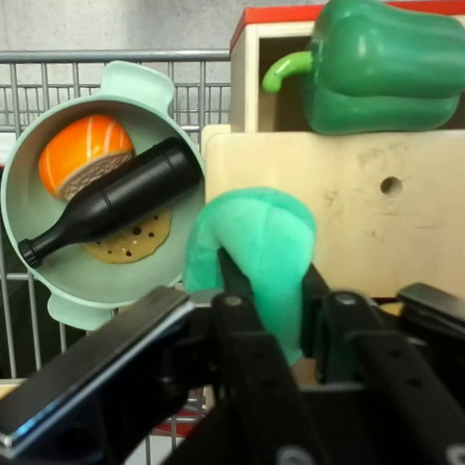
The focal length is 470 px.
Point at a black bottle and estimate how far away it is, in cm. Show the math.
Pixel: (118, 198)
Edges: (21, 254), (196, 156)
Span in the image = √((196 − 21)² + (254 − 156)²) = 201 px
True span ≈ 10.9 cm
Distance = focal length × true span / span in the image = 470 × 10.9 / 201 = 25.5 cm
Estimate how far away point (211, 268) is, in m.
0.163
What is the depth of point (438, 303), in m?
0.122
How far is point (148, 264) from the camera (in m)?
0.298
